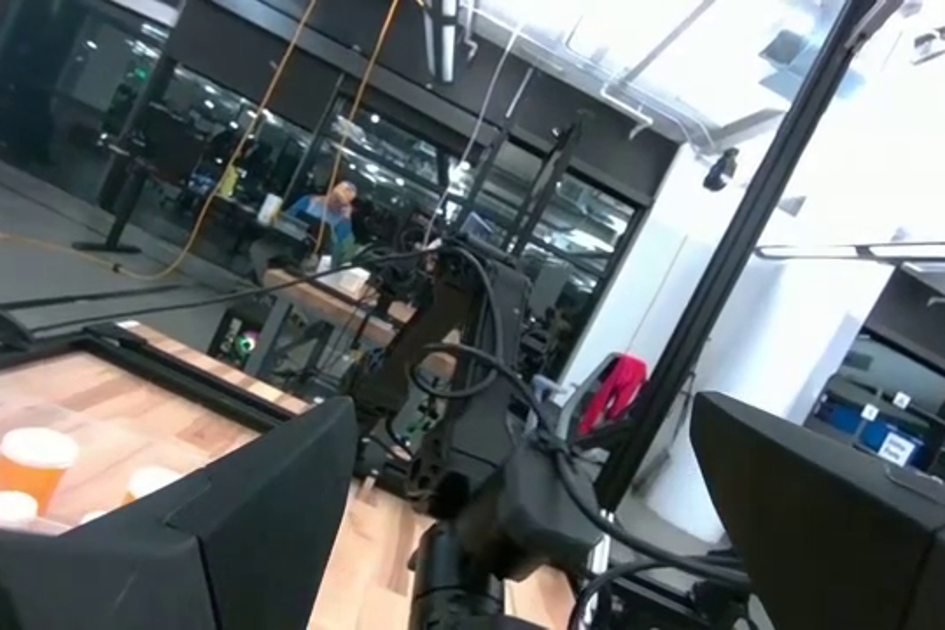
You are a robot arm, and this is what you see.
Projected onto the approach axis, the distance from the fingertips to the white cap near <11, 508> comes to 0.18 m.
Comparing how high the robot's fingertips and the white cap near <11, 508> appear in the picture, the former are higher.
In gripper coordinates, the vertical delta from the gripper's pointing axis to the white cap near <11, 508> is 0.17 m down.
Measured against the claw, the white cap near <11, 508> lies left.
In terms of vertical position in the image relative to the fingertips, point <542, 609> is further down.
